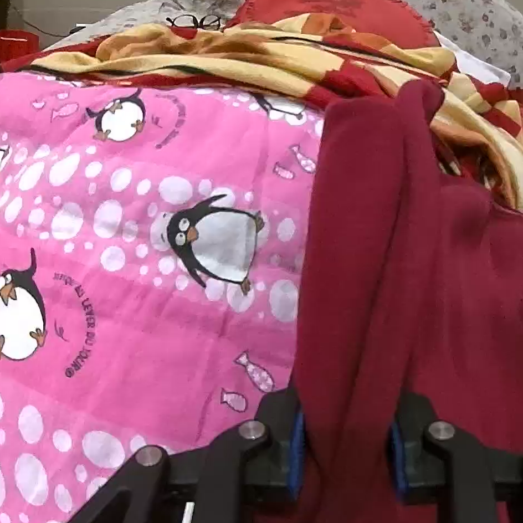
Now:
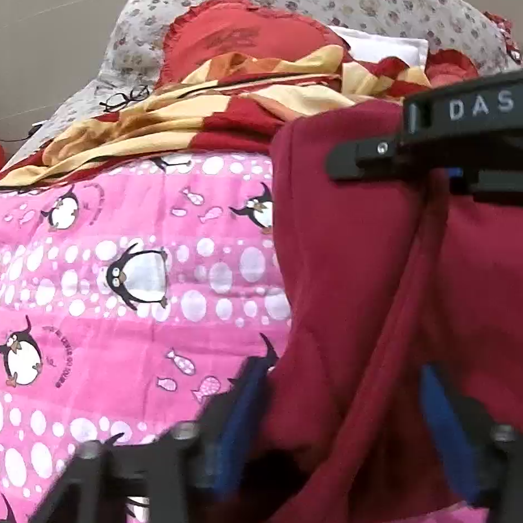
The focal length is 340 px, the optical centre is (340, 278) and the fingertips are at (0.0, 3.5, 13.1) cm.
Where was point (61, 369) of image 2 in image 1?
[77, 349]
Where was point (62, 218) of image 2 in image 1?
[117, 127]
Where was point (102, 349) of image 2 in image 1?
[144, 331]
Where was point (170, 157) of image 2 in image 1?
[275, 100]
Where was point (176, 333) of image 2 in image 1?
[257, 332]
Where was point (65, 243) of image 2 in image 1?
[114, 161]
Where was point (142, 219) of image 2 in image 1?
[235, 165]
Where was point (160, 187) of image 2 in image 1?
[263, 132]
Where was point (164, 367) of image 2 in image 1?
[233, 376]
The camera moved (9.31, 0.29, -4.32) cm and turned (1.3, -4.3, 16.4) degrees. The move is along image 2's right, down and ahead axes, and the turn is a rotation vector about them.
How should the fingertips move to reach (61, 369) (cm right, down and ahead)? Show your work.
Same point in image 1: (77, 349)
Lens distortion: too large to triangulate
Depth by eye ≈ 16.5 cm
Right of the camera ≈ -18.8 cm
Down from the camera ≈ 6.2 cm
From the fingertips = (right, down, depth) - fingertips = (-18.8, 6.2, 16.5) - (0.0, 3.5, 13.1) = (-18.8, 2.7, 3.4) cm
Between the fingers? no
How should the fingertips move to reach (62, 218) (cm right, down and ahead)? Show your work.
Same point in image 1: (117, 127)
Lens distortion: too large to triangulate
Depth by eye ≈ 21.4 cm
Right of the camera ≈ -23.6 cm
Down from the camera ≈ -5.1 cm
From the fingertips = (right, down, depth) - fingertips = (-23.6, -5.1, 21.4) - (0.0, 3.5, 13.1) = (-23.6, -8.6, 8.3) cm
Between the fingers? no
